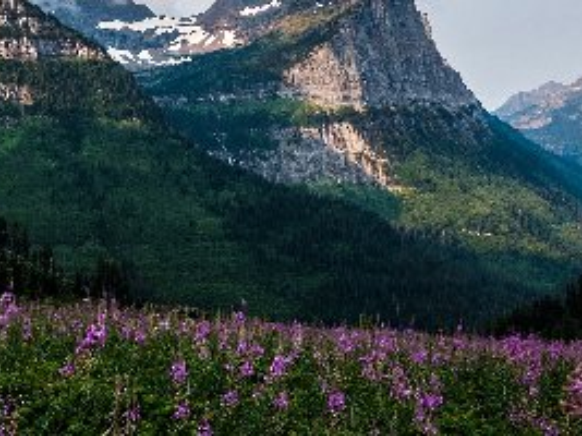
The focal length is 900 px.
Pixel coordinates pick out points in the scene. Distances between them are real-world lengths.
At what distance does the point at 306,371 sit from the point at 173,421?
20.0 feet

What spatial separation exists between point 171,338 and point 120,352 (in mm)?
2127

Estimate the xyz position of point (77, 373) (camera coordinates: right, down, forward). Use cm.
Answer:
(-361, 265, 1491)

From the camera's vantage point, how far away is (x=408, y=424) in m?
14.8

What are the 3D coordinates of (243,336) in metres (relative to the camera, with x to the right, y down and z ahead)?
(-1.05, 2.57, 19.50)

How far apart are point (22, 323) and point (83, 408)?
8080 mm

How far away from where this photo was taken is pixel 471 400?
19.2m

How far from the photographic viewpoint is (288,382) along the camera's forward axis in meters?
17.6

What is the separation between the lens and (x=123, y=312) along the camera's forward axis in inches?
1066

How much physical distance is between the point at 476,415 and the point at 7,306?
9933 millimetres

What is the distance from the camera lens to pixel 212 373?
56.1 ft

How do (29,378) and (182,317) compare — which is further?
(182,317)

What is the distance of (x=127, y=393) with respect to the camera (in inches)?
463

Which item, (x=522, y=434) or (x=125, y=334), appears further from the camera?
(x=125, y=334)

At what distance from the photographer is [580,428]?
14.9 meters

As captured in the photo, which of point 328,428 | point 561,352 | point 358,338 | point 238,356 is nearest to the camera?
point 328,428

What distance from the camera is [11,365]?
16.4m

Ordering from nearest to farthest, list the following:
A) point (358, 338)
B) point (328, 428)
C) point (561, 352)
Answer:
point (328, 428), point (358, 338), point (561, 352)

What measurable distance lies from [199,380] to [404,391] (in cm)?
366

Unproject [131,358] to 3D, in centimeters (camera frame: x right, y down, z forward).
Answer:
(-321, 285, 1792)

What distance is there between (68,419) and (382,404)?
4.98m

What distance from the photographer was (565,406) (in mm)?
3195

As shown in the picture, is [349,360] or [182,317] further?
[182,317]
